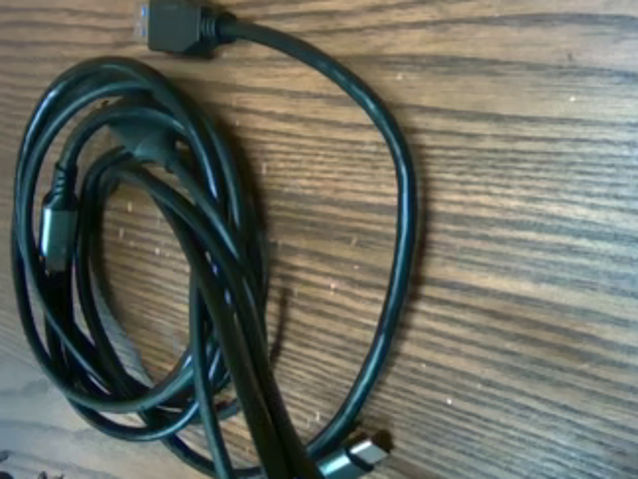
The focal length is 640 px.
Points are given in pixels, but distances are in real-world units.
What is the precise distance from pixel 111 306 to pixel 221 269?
0.09m

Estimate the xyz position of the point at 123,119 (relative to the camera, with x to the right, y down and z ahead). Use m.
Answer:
(-0.058, -0.036, 0.198)

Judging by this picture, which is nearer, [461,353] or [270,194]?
[461,353]

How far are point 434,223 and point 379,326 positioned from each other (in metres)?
0.03

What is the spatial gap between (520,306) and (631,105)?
46mm

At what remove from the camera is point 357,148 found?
0.522ft

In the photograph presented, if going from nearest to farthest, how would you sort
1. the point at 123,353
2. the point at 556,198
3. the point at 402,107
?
the point at 556,198, the point at 402,107, the point at 123,353

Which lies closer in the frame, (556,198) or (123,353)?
(556,198)

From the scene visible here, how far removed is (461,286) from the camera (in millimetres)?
144

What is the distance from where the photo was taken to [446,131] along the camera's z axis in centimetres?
14.3

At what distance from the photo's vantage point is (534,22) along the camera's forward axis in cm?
12.9

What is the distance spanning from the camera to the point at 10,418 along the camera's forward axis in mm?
297

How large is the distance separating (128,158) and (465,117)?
11.0 centimetres

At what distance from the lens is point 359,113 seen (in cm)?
15.8

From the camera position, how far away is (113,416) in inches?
9.10

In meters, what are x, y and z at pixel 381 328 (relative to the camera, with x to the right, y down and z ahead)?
(0.015, 0.022, 0.154)

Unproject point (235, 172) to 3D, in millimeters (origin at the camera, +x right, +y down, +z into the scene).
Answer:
(-23, -18, 177)

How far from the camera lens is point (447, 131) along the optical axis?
0.14m

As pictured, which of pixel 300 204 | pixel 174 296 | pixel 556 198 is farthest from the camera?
pixel 174 296

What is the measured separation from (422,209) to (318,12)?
0.06 metres

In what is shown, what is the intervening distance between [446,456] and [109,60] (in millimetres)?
146

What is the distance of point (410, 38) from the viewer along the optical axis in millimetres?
147

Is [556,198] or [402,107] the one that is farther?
[402,107]
